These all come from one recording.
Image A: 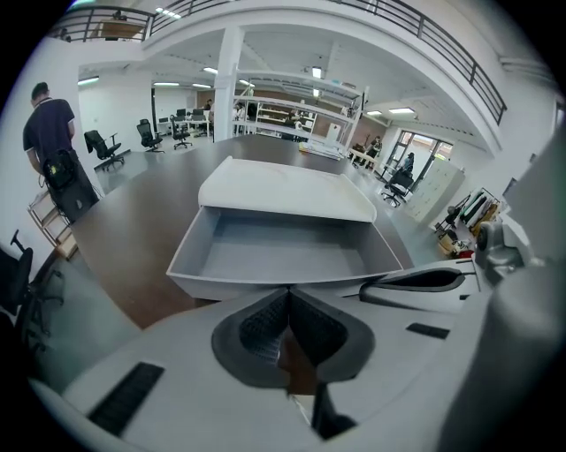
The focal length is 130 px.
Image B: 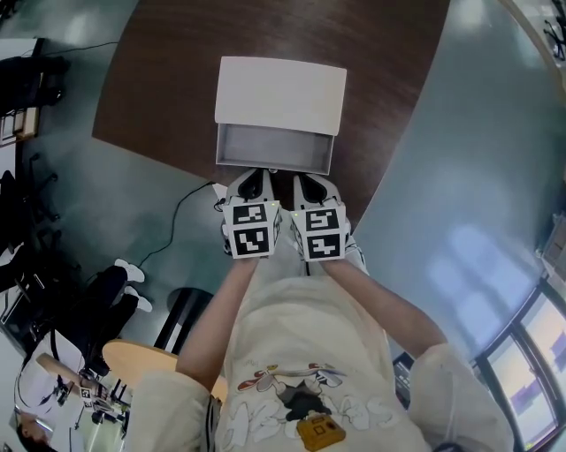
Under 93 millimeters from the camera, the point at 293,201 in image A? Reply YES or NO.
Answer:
NO.
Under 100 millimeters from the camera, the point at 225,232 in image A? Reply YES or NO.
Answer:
NO.
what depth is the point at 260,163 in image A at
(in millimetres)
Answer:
244
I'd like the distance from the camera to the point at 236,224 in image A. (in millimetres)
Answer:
197
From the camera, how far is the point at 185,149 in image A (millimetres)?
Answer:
3608
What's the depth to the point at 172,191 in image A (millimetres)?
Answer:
261
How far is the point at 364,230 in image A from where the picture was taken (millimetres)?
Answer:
194
